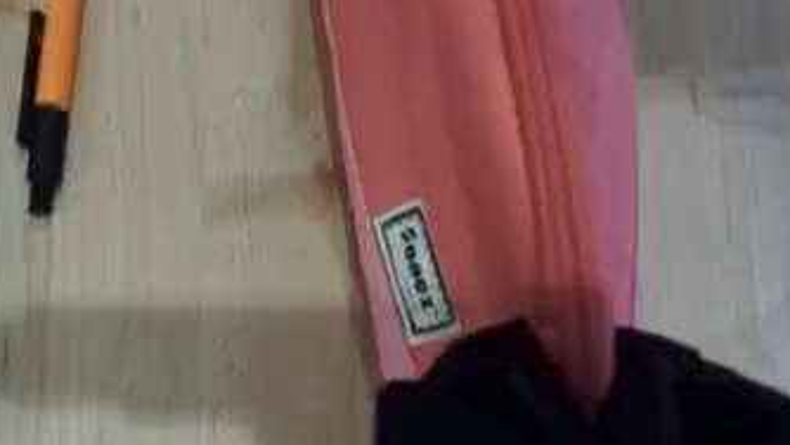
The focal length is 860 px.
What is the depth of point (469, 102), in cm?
19.3
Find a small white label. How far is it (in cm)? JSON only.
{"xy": [424, 304], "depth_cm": 21.0}
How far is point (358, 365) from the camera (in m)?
0.266
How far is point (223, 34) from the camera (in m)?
0.277
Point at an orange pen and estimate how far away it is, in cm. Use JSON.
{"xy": [50, 60], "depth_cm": 25.9}
